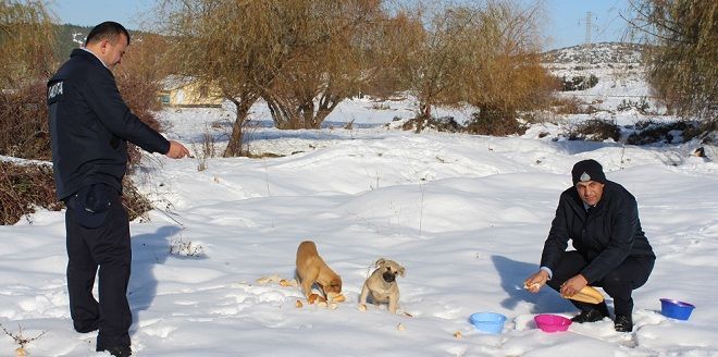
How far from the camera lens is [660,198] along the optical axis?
1093cm

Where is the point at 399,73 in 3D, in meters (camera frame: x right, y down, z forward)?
(1.43, -3.67, 24.83)

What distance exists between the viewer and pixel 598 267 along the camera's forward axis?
4.67m

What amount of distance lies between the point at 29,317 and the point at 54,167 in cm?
138

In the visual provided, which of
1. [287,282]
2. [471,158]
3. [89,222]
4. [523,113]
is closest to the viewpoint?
[89,222]

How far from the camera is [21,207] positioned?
25.2ft

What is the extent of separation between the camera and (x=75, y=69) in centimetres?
380

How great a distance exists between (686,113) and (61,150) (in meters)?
16.3

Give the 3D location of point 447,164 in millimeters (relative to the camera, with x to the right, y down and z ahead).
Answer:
(1823, -280, 14602)

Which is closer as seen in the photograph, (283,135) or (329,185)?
(329,185)

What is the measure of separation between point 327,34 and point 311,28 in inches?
18.8

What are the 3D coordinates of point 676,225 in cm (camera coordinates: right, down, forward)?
(391, 58, 875)

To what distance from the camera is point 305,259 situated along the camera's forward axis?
17.7ft

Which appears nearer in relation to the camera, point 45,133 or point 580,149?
point 45,133

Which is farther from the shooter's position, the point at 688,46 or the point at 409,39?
the point at 409,39

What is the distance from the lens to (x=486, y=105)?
26.1 m

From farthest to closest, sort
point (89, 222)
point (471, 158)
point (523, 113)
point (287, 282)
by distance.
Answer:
point (523, 113) > point (471, 158) > point (287, 282) > point (89, 222)

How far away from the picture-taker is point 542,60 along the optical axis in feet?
90.8

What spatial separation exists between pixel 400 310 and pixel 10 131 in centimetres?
754

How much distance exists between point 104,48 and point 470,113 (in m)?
26.9

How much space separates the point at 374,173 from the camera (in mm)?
13391

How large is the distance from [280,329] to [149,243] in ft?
9.85

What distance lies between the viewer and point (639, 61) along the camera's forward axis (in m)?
17.7
